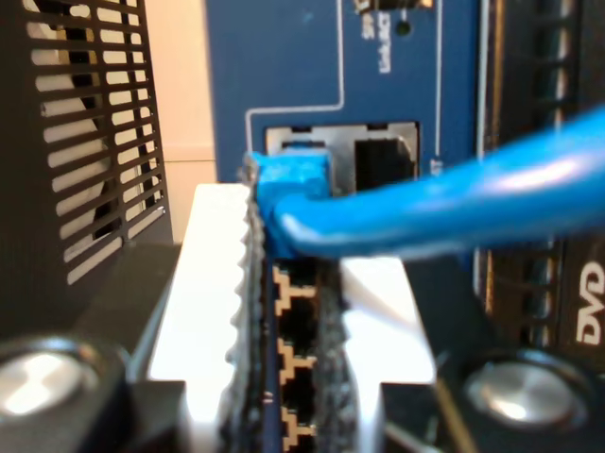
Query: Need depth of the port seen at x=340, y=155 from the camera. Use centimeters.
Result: 9.9
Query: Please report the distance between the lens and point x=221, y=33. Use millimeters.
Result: 95
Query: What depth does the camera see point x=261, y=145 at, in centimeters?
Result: 10.0
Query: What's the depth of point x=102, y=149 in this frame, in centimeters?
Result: 39.7
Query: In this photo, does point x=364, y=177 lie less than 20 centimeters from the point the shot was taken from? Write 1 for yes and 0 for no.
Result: 1
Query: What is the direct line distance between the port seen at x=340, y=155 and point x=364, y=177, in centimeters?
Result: 0.6
